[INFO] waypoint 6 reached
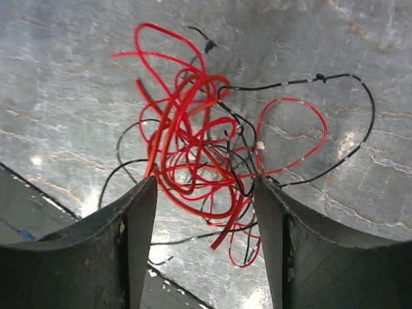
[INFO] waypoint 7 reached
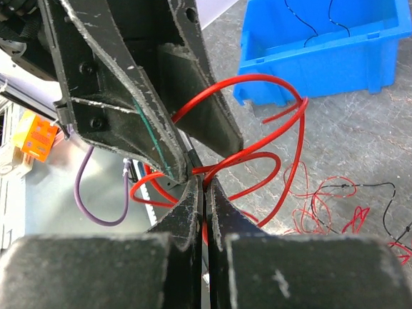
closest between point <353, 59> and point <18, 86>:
Point <353, 59>.
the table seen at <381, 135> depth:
36.8 centimeters.
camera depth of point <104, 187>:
59.3 centimeters.
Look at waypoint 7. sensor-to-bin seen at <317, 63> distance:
36.5 centimeters.
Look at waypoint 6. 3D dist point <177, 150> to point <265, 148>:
6.8 centimeters.
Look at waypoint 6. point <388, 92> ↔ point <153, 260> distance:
23.1 centimeters.
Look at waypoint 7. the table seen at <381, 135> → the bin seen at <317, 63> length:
12.9 centimeters.
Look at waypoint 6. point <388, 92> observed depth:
16.9 centimeters.
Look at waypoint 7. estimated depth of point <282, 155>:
42.7 centimeters.
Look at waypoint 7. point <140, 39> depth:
15.9 centimeters.
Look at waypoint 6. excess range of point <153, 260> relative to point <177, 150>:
4.0 centimeters.
